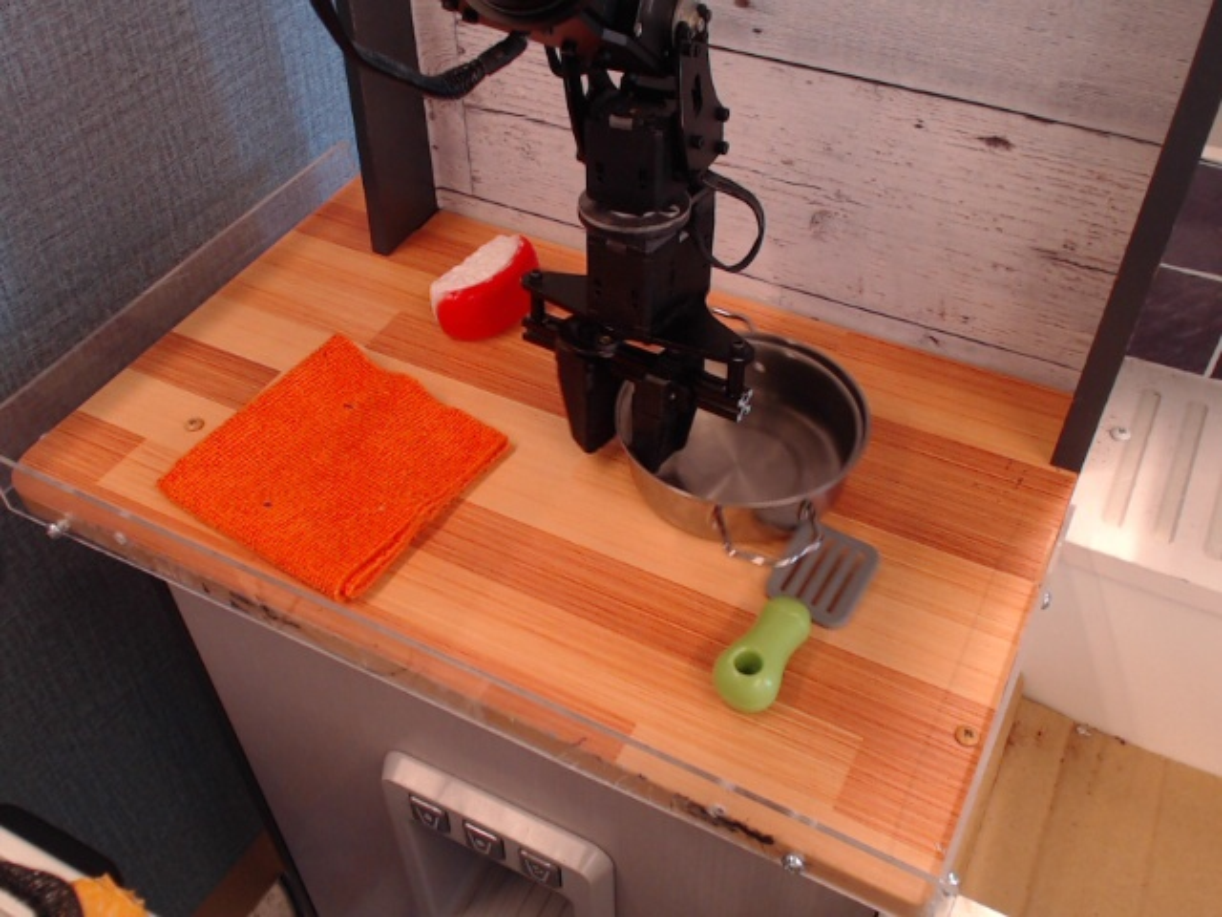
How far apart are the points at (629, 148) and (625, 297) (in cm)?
5.7
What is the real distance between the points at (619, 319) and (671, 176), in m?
0.058
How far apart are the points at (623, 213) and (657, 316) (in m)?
0.042
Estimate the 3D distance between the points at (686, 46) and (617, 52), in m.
0.031
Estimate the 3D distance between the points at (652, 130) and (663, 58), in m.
0.028
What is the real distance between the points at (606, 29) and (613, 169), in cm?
6.7
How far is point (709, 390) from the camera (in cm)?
43.0
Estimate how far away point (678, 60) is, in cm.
36.2
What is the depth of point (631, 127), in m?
0.383
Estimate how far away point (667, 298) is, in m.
0.428
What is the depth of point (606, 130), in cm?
38.8
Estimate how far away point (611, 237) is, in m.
0.412
